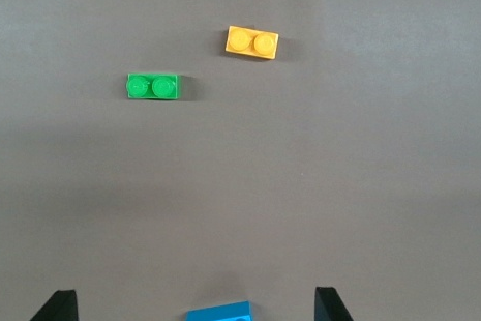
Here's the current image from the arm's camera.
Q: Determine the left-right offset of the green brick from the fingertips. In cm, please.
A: 9.0 cm to the left
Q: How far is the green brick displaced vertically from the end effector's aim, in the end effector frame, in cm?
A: 10.3 cm up
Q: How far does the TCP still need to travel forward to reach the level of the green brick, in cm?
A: 34.2 cm
